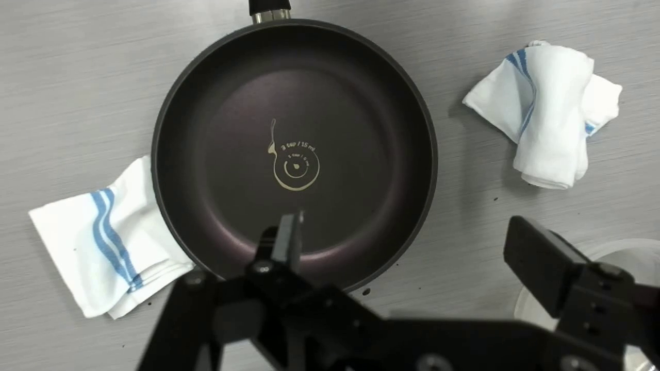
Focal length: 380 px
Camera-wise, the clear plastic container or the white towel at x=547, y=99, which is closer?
The white towel
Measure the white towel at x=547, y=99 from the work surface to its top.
~83 mm
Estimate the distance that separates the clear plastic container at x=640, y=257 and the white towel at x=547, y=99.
~267 mm
